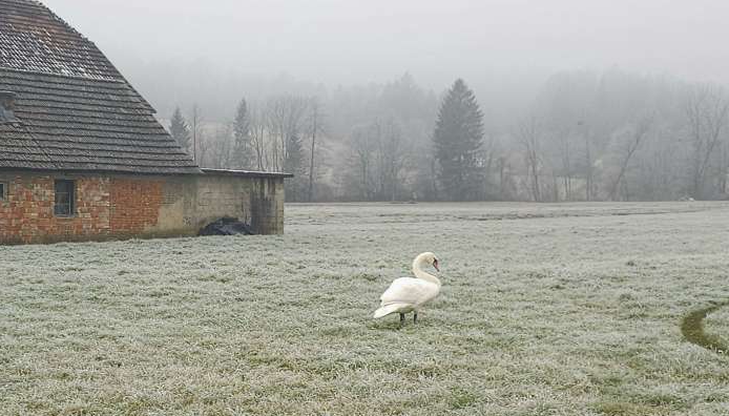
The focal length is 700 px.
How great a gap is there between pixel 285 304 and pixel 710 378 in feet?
19.1

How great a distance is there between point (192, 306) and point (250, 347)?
2621mm

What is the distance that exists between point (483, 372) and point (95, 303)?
626cm

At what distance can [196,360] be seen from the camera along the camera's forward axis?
23.4 ft

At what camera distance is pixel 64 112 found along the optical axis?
20580 mm

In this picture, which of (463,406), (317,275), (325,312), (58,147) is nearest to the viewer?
(463,406)

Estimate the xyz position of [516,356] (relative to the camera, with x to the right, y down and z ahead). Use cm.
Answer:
(160, 157, 734)

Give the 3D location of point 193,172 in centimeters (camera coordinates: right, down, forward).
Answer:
(-520, -107, 2124)

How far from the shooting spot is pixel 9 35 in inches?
867

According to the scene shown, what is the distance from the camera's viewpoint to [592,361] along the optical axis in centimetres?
713

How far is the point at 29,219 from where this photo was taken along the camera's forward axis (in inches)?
736

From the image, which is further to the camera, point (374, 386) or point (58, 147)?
point (58, 147)

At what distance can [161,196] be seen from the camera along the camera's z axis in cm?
2099

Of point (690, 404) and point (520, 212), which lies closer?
point (690, 404)

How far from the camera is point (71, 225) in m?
19.4

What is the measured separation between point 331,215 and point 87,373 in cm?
3343

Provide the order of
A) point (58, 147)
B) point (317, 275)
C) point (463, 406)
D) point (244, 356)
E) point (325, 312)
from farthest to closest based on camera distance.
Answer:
point (58, 147)
point (317, 275)
point (325, 312)
point (244, 356)
point (463, 406)

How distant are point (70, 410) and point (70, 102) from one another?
17.4 m

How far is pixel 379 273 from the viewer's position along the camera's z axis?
13326 mm

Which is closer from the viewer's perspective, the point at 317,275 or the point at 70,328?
the point at 70,328

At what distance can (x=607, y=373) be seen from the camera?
6.73 metres

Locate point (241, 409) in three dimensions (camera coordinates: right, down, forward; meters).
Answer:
(-1.01, 1.65, 5.70)

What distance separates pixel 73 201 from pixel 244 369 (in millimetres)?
14630
